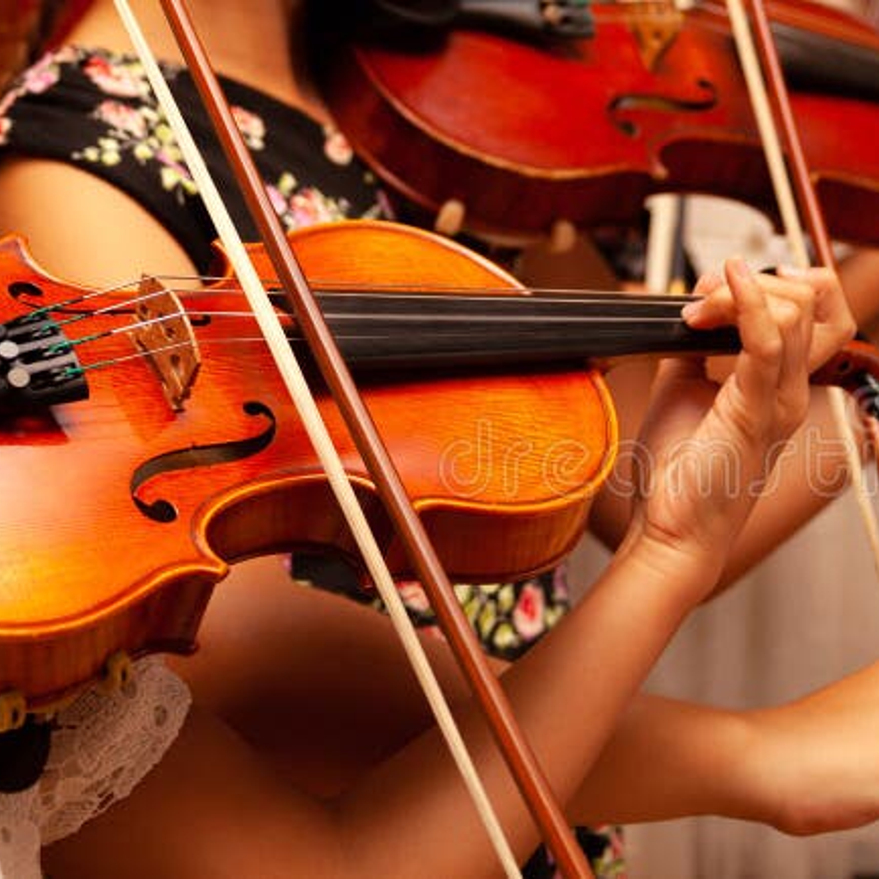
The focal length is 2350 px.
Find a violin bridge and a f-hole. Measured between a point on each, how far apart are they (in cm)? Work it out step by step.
Violin bridge: at (167, 341), depth ≈ 84.4 cm
F-hole: at (199, 462), depth ≈ 83.5 cm
Gap in the image plane ≈ 4.6 cm
Depth gap = 84.4 - 83.5 = 0.9 cm
Distance = √(gap in the image plane² + depth gap²) = √(4.6² + 0.9²) = 4.7 cm
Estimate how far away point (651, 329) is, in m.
0.967
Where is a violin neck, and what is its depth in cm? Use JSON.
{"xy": [511, 331], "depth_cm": 93.6}
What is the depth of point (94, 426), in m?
0.819
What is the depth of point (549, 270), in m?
1.270
